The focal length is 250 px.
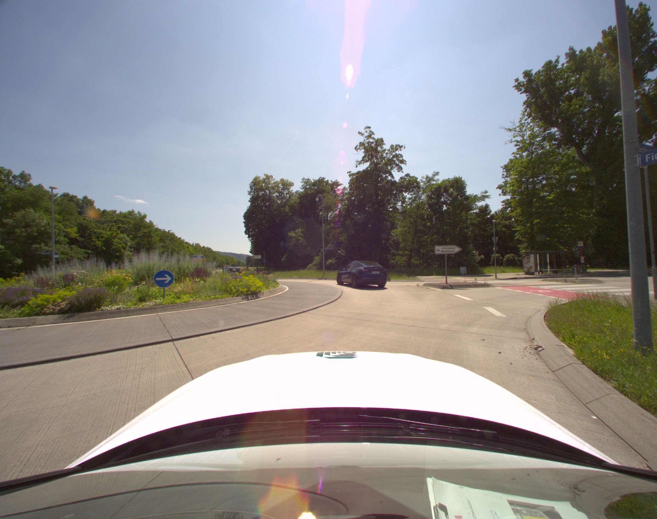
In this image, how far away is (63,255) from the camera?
38.3m

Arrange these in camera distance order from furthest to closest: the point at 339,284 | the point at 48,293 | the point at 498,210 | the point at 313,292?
the point at 498,210 > the point at 339,284 > the point at 313,292 > the point at 48,293

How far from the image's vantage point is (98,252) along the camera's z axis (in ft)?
141

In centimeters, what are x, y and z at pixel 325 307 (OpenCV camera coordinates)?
(-24, 158, 791)

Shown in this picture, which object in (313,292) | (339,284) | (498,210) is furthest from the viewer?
(498,210)

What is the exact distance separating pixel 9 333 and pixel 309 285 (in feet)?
38.4

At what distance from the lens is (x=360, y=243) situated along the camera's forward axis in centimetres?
3537

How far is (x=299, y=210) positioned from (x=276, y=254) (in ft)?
36.5

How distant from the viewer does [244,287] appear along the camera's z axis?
32.2 feet

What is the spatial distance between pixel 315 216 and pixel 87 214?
147 ft

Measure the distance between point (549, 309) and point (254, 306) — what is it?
7915mm

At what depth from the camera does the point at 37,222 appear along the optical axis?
3222 cm

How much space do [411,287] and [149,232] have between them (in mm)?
66888

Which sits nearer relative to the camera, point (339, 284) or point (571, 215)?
point (339, 284)

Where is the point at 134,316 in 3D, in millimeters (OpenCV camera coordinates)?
(-5340, 1545, 6625)

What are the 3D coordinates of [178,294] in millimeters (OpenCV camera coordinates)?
(-5342, 1261, 8518)

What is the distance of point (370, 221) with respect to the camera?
32.9 meters

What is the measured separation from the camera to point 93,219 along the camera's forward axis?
1908 inches

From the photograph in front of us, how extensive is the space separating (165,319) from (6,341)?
8.19ft

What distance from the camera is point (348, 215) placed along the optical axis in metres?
34.7

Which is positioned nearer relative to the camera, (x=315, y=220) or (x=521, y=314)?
(x=521, y=314)

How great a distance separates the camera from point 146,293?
25.9 ft

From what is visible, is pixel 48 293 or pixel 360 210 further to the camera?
pixel 360 210
